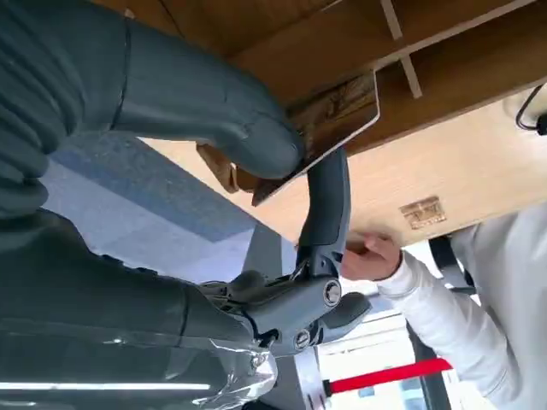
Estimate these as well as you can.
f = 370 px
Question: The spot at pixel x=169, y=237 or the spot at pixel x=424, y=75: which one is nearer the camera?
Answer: The spot at pixel x=424, y=75.

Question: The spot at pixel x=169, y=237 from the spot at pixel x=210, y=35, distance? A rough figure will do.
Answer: Around 1961 millimeters.

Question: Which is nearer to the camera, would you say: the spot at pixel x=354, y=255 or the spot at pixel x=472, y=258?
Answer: The spot at pixel x=354, y=255.

